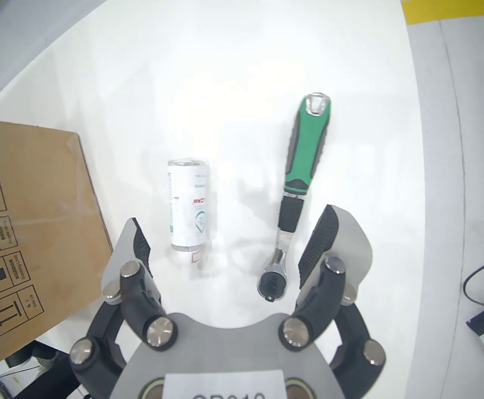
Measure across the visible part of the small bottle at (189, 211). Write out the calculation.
Physical size: about 3.8 cm
Edges: (170, 211), (208, 211)
Size in pixels = 208 - 170 = 38 px
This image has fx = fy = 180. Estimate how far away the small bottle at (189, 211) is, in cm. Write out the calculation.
Distance = focal length * physical size / size in pixels = 180 * 3.8 / 38 = 18.0 cm
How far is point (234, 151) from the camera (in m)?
0.195
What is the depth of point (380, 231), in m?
0.165
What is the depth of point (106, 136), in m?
0.242
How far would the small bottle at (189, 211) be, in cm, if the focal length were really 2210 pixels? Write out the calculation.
Distance = focal length * physical size / size in pixels = 2210 * 3.8 / 38 = 221.0 cm
